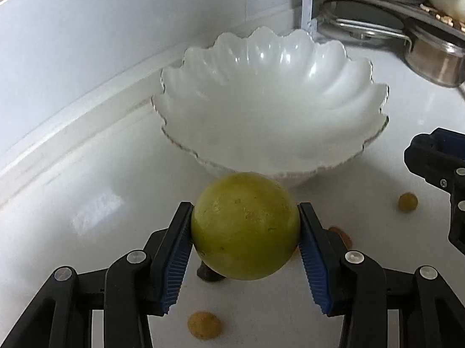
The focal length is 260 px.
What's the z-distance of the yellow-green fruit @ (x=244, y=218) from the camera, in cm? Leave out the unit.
8.9

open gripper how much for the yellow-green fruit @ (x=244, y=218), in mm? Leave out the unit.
42

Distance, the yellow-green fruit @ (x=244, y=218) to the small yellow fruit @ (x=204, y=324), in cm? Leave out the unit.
14.4

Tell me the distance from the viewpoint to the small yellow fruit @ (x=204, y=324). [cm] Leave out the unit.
16.6

